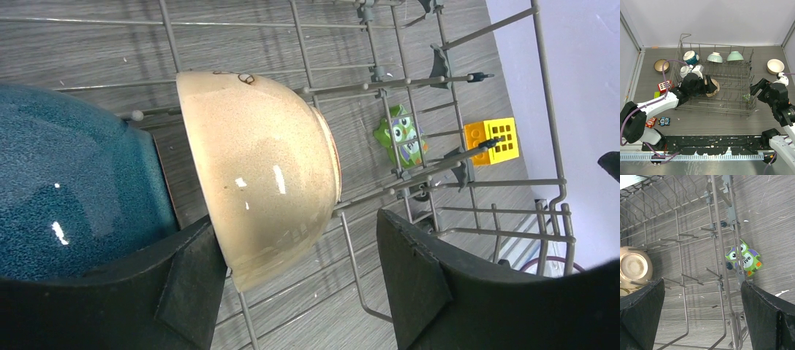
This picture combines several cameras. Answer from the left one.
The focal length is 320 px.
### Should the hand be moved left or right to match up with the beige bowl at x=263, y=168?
Left

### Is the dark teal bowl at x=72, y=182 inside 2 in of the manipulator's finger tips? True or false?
False

